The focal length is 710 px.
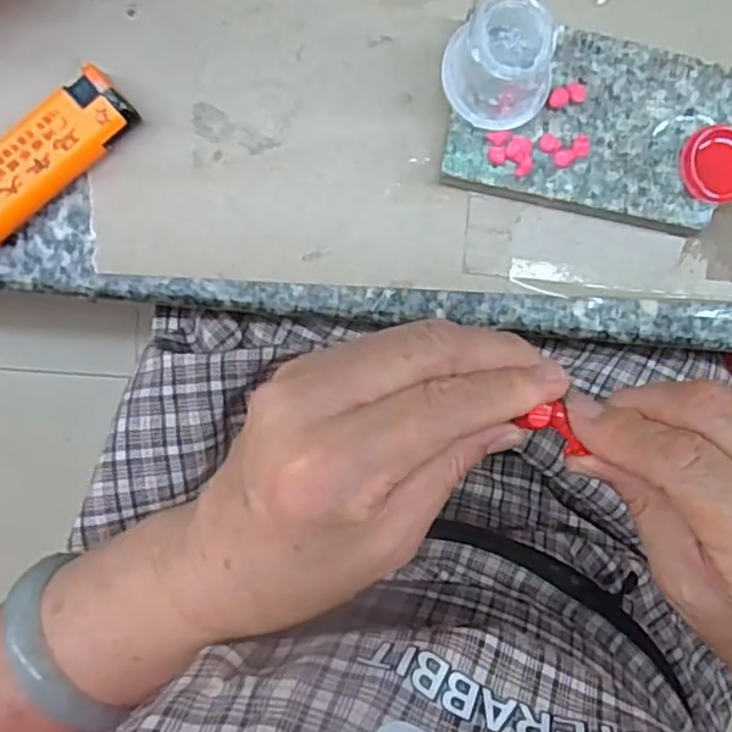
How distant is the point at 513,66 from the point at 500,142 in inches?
1.47

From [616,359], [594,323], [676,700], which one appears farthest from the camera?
[616,359]

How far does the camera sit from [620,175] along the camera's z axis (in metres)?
0.253

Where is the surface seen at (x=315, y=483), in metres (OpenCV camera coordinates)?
(-0.012, 0.031, 0.187)

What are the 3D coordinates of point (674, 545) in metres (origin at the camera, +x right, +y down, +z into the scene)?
(0.095, 0.056, 0.205)

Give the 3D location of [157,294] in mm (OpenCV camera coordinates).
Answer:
(-77, -27, 287)

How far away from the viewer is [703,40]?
0.864ft

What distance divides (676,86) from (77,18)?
21.7cm

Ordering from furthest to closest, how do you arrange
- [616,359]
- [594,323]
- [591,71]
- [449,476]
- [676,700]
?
[616,359], [676,700], [594,323], [591,71], [449,476]

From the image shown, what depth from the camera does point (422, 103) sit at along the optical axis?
274mm

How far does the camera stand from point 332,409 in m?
0.196

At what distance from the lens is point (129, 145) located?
0.919 feet

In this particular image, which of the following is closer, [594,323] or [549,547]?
[594,323]

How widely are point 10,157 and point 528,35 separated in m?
0.183

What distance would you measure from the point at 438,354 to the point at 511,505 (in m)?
0.216

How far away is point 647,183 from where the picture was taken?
9.96 inches

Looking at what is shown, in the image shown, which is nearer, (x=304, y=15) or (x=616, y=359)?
(x=304, y=15)

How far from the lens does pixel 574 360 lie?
1.281 ft

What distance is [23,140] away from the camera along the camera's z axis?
0.271 metres

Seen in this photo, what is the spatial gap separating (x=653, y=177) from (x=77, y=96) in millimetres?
207

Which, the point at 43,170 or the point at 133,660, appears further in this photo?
the point at 43,170

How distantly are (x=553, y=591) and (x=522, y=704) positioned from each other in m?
0.116

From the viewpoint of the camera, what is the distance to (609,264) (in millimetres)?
273
